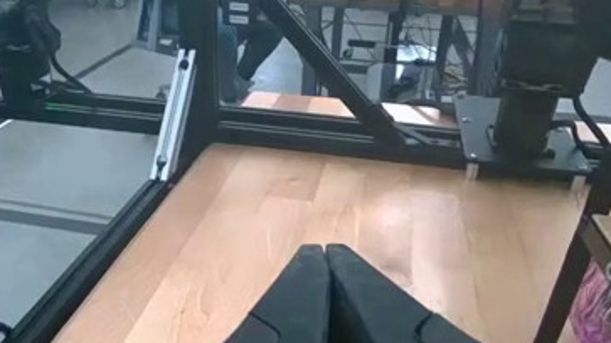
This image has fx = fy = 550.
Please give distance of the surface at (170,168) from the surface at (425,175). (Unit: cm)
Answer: About 26.3 cm apart.
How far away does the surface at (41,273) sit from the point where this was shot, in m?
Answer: That's 1.572 m.
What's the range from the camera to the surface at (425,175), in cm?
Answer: Around 57.9 cm.
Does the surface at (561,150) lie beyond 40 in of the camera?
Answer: No.
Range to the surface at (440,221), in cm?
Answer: Roughly 50.3 cm from the viewpoint.
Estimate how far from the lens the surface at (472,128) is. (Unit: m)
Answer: 0.633 m.
